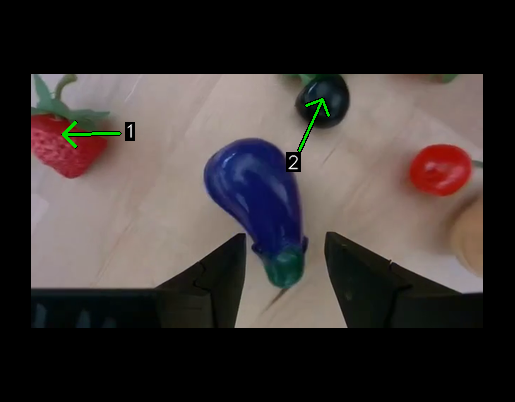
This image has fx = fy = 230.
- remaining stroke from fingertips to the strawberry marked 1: 1.1 cm.
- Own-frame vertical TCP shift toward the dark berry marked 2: Up.
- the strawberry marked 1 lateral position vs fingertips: Left 10.0 cm.
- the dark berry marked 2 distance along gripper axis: 1.8 cm.
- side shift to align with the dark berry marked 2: Right 1.9 cm.
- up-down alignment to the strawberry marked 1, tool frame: Up 5.0 cm.
